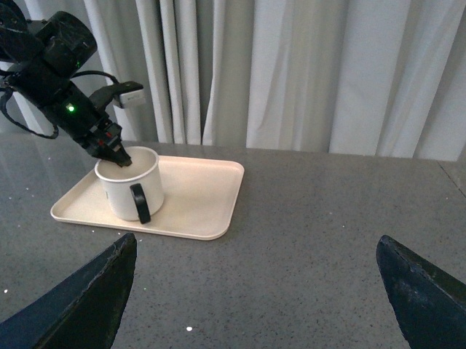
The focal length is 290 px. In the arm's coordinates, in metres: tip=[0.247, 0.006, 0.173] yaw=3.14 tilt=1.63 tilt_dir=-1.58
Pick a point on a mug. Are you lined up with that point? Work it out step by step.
Mug: at (127, 182)
Where the gripper would land if lowered straight down: below the image
Gap right in the image ≈ -0.161 m
Gap up in the image ≈ 0.287 m
Image right, in the arm's axes = (cos(yaw), sin(yaw)) = (cos(3.14), sin(3.14)) = (-1.000, 0.002)
Image up, in the arm's axes = (-sin(yaw), cos(yaw)) = (-0.002, -1.000)
Move = gap right × image right + gap up × image up = -0.161 × (-1.000, 0.002) + 0.287 × (-0.002, -1.000) = (0.160, -0.287) m
New position = tip + move = (0.247, 0.006) + (0.160, -0.287) = (0.407, -0.281) m
Distance to move = √(0.160² + (-0.287)²) = 0.329 m
Lined up (within 0.02 m)? 0.329 ≥ 0.02, so no
